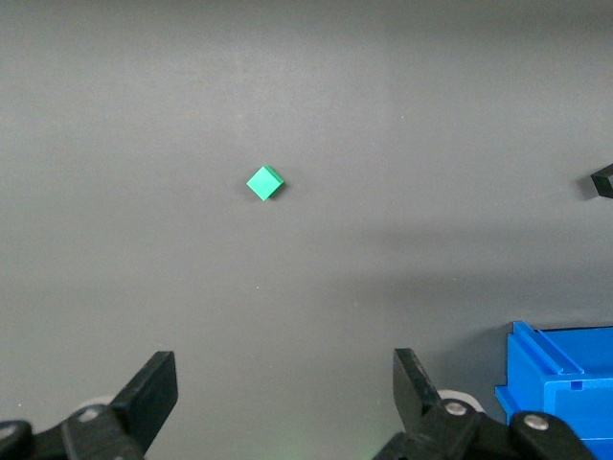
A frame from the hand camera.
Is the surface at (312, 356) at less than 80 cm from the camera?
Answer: yep
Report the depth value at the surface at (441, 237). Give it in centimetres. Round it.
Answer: 56 cm
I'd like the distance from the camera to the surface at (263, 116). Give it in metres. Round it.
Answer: 0.53 m
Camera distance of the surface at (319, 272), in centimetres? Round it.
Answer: 59 cm
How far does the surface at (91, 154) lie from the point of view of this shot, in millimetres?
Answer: 568 mm
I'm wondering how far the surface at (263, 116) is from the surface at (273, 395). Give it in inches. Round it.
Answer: 18 in
